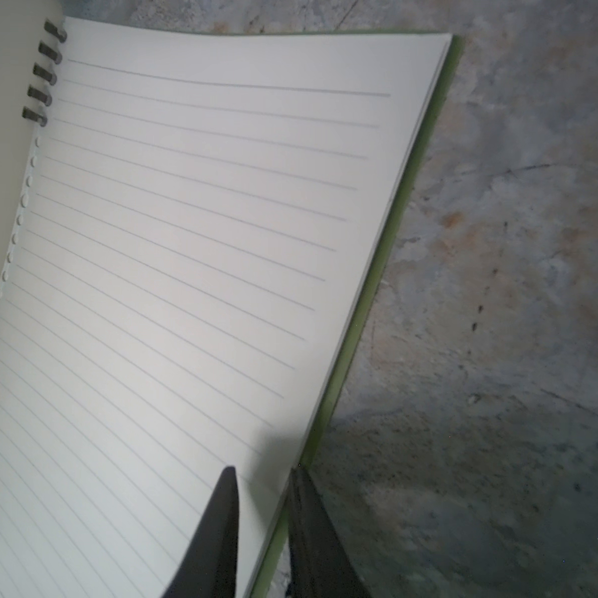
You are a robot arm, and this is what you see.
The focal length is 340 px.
Suppose the picture is rotated 270 degrees counterclockwise. Is the beige notebook then in the bottom or top half?
top
Quick one, camera's view: which side of the beige notebook is closer to the gripper, right or left?
right
If a horizontal line swept down the image from its top edge, which would it touch first, the lined page or the beige notebook?
the lined page
